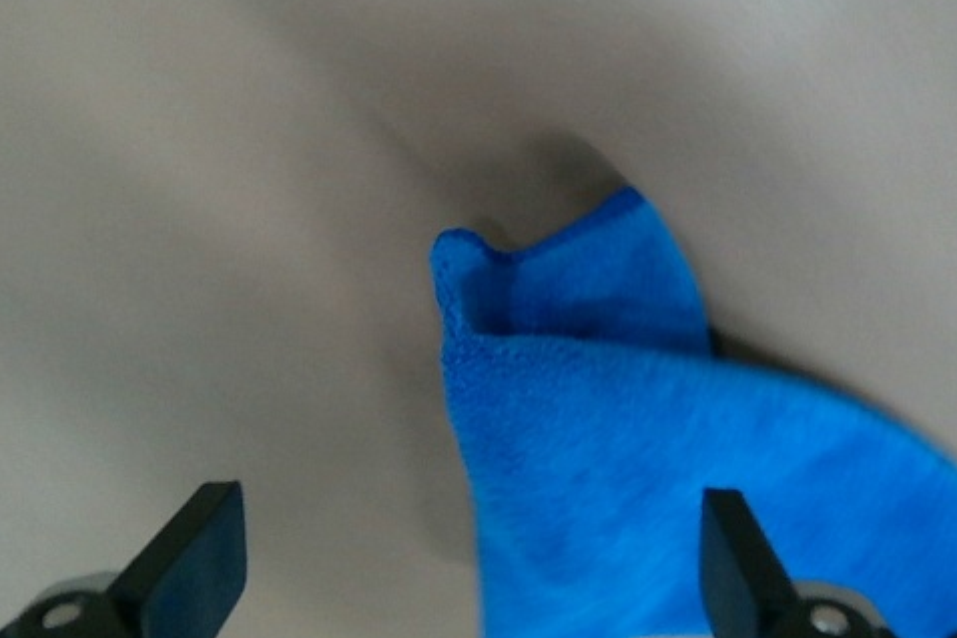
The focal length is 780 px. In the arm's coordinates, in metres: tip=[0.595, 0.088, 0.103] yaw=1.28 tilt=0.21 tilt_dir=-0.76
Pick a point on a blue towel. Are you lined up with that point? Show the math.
Blue towel: pixel (598, 414)
Going straight down, the gripper lands at: (503, 401)
Error right in the picture: about 0.025 m
Error up in the picture: about -0.010 m
Picture right, in the arm's axes = (cos(yaw), sin(yaw)) = (cos(1.28), sin(1.28)) = (0.287, 0.958)
Picture up, in the arm's axes = (-sin(yaw), cos(yaw)) = (-0.958, 0.287)
Move = error right * picture right + error up * picture up = 0.025 * (0.287, 0.958) + (-0.010) * (-0.958, 0.287) = (0.017, 0.021) m
New position = tip + move = (0.595, 0.088) + (0.017, 0.021) = (0.612, 0.109) m
Distance to move = sqrt(0.017^2 + 0.021^2) = 0.027 m
Lined up (within 0.02 m)? 0.027 >= 0.02, so no
